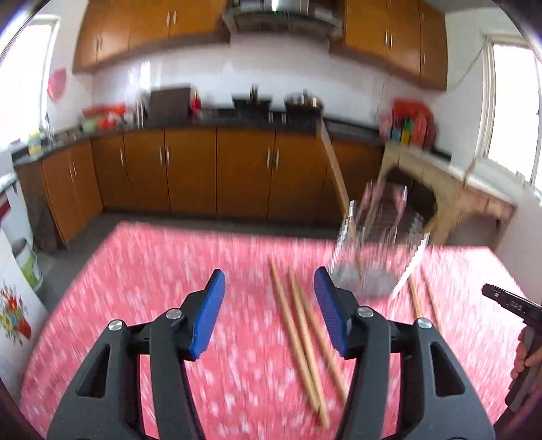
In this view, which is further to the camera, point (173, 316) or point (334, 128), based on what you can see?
point (334, 128)

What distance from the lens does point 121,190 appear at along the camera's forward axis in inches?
54.33

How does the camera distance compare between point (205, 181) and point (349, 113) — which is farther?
point (349, 113)

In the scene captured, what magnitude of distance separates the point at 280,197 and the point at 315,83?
3.531 ft

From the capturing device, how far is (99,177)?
130.1cm

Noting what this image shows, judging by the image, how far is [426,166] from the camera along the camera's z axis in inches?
31.65

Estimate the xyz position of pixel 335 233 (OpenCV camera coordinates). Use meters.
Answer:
(0.505, 0.101, 1.574)

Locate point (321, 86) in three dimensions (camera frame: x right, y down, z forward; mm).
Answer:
(446, -1167, 1524)

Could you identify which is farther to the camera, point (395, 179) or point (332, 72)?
point (332, 72)

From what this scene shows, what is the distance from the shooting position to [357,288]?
1.001ft

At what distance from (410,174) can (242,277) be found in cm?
109.3

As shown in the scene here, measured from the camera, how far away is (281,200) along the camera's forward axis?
1.478 metres

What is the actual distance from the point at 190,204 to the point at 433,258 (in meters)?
1.491

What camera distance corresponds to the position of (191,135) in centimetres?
120.5

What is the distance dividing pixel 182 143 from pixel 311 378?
4.583 ft

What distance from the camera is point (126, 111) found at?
1450mm

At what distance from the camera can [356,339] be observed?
0.205 ft

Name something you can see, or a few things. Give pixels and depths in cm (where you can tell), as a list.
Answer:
- red flowered tablecloth (136, 271): 29.8 cm
- wire-mesh metal holder (376, 250)
